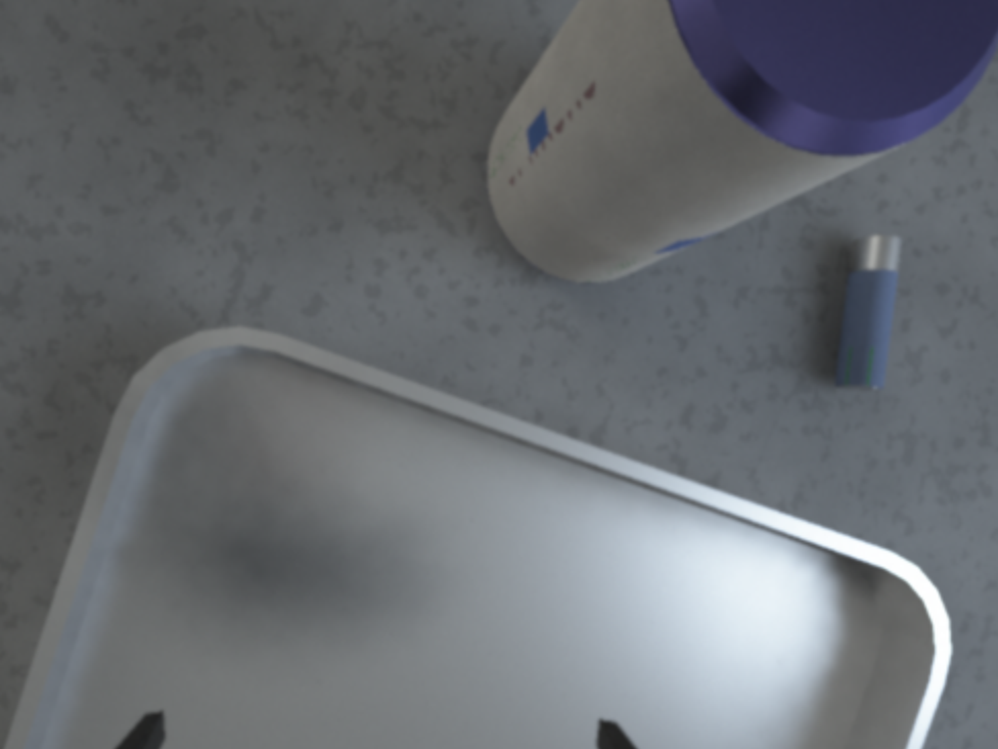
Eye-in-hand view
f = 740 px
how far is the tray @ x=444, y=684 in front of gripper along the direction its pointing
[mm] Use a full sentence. Measured along the approach axis, the fingertips are short of the tray @ x=444, y=684 by 85 mm.
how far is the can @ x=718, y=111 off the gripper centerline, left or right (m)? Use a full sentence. The lateral shift required before the jaws line up with the can @ x=718, y=111 is 0.059 m to the right.
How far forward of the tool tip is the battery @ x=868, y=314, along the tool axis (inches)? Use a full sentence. Counting only the direction the gripper points, the battery @ x=868, y=314 is ahead of the jaw tips by 4.7 in.
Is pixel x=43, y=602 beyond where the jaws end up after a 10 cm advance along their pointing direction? no
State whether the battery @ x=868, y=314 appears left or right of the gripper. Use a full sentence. Relative to the gripper, the battery @ x=868, y=314 is on the right.
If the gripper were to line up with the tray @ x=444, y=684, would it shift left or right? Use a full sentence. With respect to the fingers, the tray @ x=444, y=684 is located on the right.
